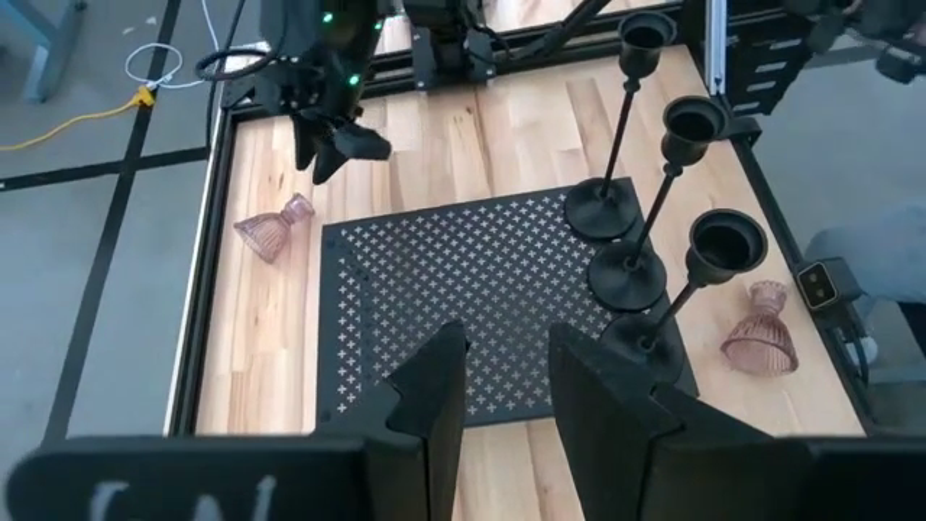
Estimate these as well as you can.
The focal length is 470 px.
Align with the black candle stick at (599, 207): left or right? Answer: right
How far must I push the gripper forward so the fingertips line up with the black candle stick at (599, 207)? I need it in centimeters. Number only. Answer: 34.6
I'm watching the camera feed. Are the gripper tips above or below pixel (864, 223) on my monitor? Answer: below
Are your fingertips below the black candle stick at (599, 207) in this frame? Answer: yes
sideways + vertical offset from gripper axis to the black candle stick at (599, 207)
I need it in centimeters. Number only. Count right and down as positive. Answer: (11.6, 4.7)
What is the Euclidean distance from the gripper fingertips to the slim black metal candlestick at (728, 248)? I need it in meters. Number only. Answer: 0.161
